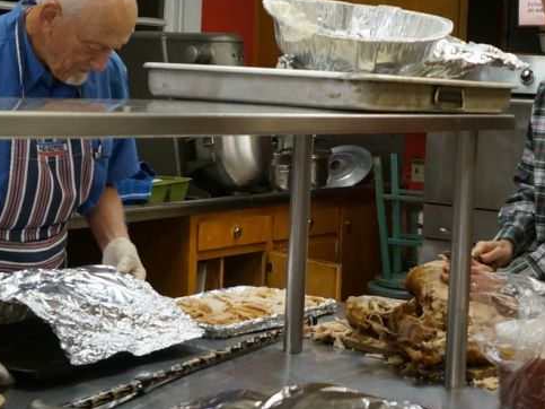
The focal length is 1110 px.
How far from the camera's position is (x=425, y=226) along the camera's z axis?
457cm

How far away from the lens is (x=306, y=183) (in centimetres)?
221

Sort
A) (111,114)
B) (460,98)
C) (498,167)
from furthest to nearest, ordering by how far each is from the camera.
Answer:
(498,167) → (460,98) → (111,114)

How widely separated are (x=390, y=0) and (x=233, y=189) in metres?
1.24

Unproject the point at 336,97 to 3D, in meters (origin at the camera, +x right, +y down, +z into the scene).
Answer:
(0.09, -0.15, 1.62)

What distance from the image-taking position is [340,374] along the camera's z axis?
206 centimetres

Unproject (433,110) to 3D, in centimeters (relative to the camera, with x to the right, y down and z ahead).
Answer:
(26, -15, 180)

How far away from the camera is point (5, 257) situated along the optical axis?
2556 mm

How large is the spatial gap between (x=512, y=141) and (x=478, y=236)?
412mm

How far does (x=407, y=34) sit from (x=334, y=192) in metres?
3.05

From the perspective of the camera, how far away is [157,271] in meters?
4.55

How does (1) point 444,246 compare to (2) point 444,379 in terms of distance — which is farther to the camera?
(1) point 444,246

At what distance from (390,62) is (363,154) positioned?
3.52m

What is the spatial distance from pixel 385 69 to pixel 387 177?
3.63 meters

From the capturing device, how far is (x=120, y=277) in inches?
85.9

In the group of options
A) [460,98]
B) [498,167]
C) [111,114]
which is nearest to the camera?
[111,114]

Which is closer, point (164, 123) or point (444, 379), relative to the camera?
point (164, 123)

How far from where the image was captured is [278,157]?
15.7ft

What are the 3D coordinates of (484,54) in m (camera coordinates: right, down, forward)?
(0.38, -0.27, 2.00)

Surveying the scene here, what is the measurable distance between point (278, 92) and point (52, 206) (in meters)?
1.08

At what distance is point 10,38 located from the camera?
251 cm

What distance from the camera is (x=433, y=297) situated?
83.9 inches

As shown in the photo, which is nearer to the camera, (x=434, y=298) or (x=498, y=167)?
(x=434, y=298)
